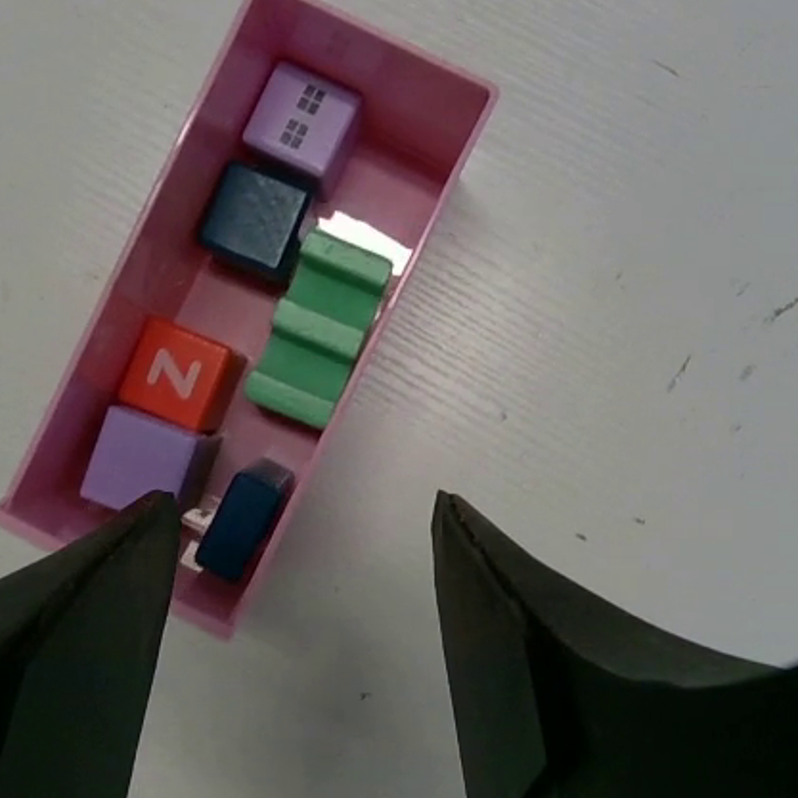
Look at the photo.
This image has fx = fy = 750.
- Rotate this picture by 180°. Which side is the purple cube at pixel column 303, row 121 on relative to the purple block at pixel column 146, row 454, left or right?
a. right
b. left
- b
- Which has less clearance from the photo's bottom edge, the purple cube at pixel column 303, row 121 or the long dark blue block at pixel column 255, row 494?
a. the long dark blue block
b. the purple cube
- a
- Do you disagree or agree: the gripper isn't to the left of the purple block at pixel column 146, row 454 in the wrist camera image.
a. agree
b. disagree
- a
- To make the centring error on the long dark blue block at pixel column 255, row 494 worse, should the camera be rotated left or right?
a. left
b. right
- b
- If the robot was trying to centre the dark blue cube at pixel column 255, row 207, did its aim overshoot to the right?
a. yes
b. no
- a
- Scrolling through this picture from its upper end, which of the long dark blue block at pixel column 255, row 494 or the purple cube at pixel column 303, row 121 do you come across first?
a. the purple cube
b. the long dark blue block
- a
